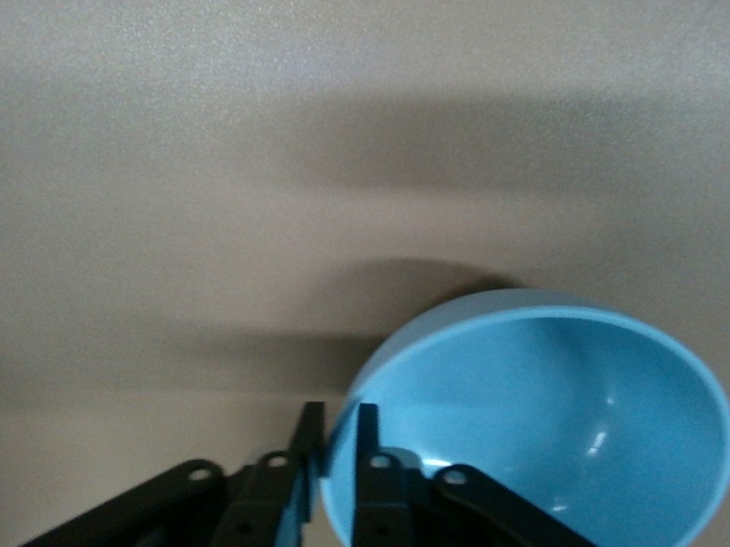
Q1. Which one is deeper in the image, the bowl at (548, 411) or the surface at (398, 88)?
(A) the bowl at (548, 411)
(B) the surface at (398, 88)
A1. A

Q2. distance camera the surface at (162, 54)
(A) 62.2 centimetres
(B) 30.6 centimetres
(C) 7.4 centimetres
(D) 15.0 centimetres
A2. D

Q3. I need the actual distance from the surface at (155, 170) to the bowl at (548, 411), not the on-screen one.
(A) 32.6 centimetres
(B) 101.0 centimetres
(C) 57.3 centimetres
(D) 18.5 centimetres
A3. D

Q4. How far from the camera would you say the surface at (157, 408) is?
(A) 20.7 centimetres
(B) 9.5 centimetres
(C) 14.0 centimetres
A4. A

Q5. Estimate how far from the lens the surface at (356, 54) is.
(A) 15.0 centimetres
(B) 41.0 centimetres
(C) 24.8 centimetres
(D) 9.1 centimetres
A5. A

Q6. Not the pixel distance, the real one: how far is the surface at (398, 88) from the surface at (356, 54) in cm?
A6. 1.8 centimetres

